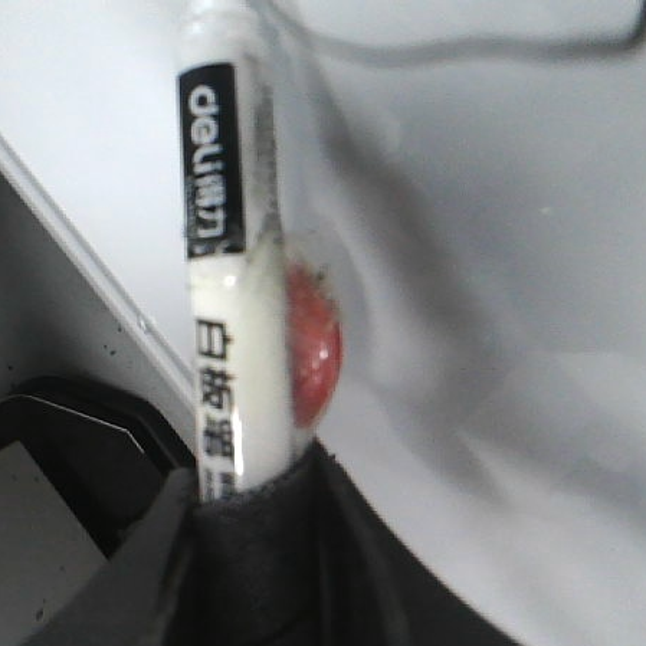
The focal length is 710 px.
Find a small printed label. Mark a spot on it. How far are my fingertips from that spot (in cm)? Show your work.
Where the fingertips would meet: pixel (264, 523), depth ≈ 11.7 cm
Small printed label: pixel (213, 193), depth ≈ 10.3 cm
Ahead = object depth - fingertip depth = 10.3 - 11.7 = -1.4 cm
Right of the fingertips ≈ -0.8 cm
Down from the fingertips ≈ -5.2 cm
Distance = sqrt(ahead^2 + right^2 + down^2) = sqrt((-1.4)^2 + (-0.8)^2 + (-5.2)^2) = 5.4 cm
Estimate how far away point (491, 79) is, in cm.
9.5
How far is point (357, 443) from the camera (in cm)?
17.9
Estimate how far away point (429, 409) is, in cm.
14.5
